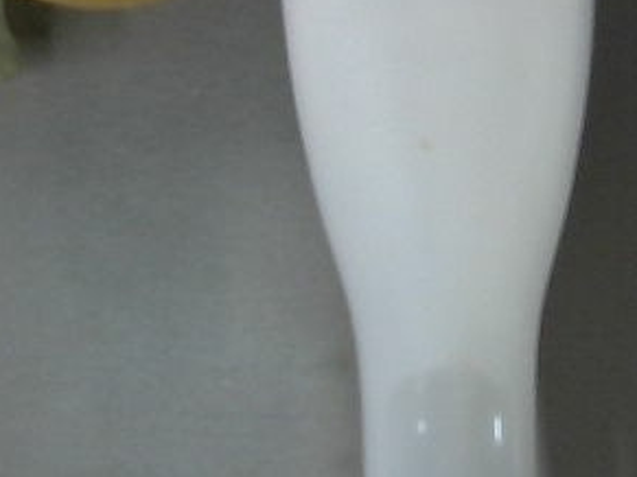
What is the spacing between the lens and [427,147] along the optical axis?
123 mm

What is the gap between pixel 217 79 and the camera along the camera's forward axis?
0.595 ft

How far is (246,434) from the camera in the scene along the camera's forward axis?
19.7 cm

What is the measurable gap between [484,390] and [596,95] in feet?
0.223

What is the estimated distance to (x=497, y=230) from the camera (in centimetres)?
12.6

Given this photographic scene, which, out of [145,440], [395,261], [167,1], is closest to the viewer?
[395,261]

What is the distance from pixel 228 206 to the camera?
0.186 metres

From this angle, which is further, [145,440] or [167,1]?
[145,440]

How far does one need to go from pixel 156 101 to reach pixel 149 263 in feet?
0.099

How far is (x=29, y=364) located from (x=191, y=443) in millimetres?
35

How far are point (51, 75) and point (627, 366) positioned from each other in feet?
0.382

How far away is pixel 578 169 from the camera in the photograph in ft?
0.576

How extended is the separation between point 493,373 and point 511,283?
1.2cm

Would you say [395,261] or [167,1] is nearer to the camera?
[395,261]

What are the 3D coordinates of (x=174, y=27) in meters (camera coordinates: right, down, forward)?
(-0.025, -0.037, 0.180)

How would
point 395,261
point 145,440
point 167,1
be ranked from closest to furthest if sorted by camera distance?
1. point 395,261
2. point 167,1
3. point 145,440

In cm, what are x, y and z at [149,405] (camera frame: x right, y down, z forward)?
(-3.3, 3.3, 19.8)

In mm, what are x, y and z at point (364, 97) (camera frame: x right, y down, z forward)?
(6, -17, 126)

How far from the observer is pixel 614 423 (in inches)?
7.29

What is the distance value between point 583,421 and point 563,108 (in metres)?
0.078

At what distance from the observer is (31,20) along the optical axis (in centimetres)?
18.4

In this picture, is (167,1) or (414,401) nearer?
(414,401)

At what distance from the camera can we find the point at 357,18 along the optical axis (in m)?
0.124
